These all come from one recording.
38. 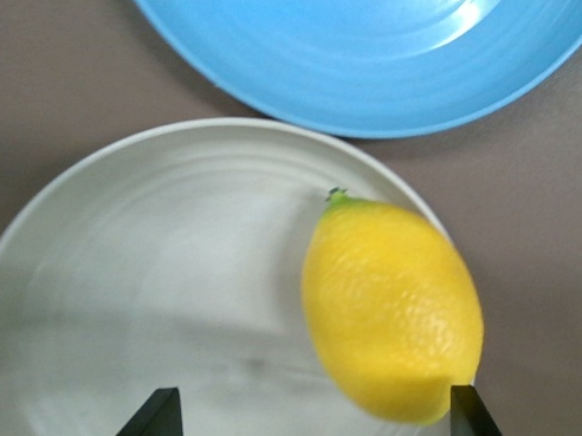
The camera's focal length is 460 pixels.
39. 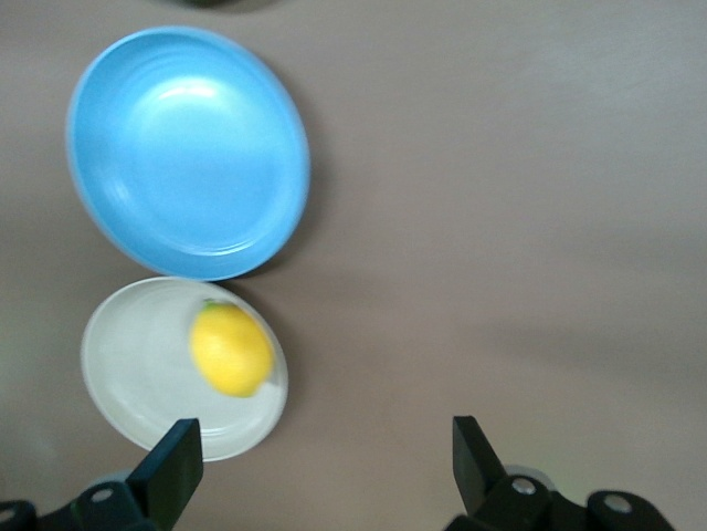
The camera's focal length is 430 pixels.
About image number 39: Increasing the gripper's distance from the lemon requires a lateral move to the right.
